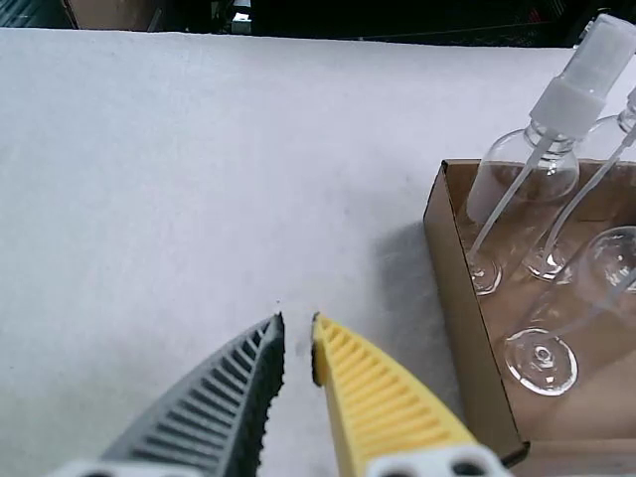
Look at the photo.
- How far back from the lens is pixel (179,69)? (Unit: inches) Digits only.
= 15.3
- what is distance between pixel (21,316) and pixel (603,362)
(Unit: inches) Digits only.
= 12.6
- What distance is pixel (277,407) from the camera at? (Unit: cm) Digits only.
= 22.4
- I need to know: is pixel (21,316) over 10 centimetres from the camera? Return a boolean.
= True
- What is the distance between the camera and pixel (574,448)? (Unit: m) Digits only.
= 0.159
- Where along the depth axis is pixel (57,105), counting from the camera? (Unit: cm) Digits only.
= 35.2
